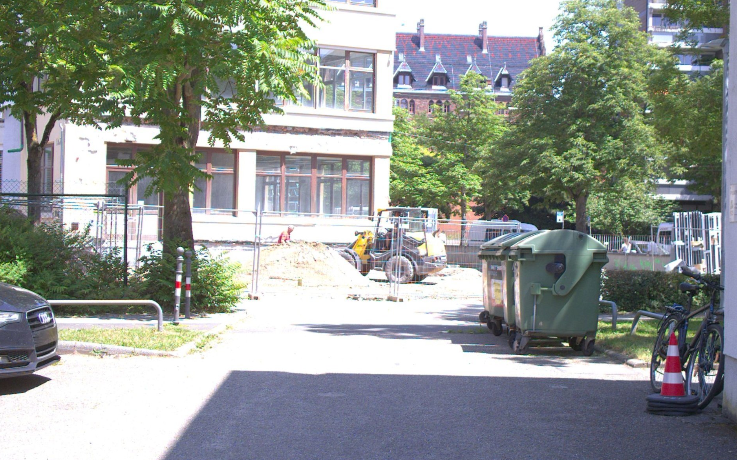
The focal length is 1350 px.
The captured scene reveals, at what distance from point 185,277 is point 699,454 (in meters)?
10.5

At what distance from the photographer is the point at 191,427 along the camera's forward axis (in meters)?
9.59

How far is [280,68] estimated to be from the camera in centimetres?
1937

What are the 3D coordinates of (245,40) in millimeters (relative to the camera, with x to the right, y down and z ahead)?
(-1777, -2732, 19467)

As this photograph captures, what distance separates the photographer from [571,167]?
61.0 metres

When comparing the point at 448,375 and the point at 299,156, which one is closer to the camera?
the point at 448,375

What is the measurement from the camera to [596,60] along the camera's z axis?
60.0 meters

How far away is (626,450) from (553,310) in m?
6.60

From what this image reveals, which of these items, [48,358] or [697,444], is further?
[48,358]

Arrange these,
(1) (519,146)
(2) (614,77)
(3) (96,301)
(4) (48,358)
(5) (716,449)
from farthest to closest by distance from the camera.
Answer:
(1) (519,146) → (2) (614,77) → (3) (96,301) → (4) (48,358) → (5) (716,449)

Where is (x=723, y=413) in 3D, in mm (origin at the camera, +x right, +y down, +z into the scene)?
(2893, 1483, 10957)

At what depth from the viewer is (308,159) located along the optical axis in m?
56.2

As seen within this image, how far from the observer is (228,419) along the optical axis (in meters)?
10.0

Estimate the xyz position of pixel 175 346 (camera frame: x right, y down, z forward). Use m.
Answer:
(-2.09, 1.26, 14.59)

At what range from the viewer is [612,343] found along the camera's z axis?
16.6 meters

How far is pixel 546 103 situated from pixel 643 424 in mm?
52566

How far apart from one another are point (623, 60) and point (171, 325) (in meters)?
47.6

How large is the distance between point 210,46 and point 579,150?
140 ft

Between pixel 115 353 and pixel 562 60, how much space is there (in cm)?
4912

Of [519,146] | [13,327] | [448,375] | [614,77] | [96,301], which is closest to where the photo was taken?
[13,327]

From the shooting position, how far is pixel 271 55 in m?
19.1

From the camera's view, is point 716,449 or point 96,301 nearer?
point 716,449

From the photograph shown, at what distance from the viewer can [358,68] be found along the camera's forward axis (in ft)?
174
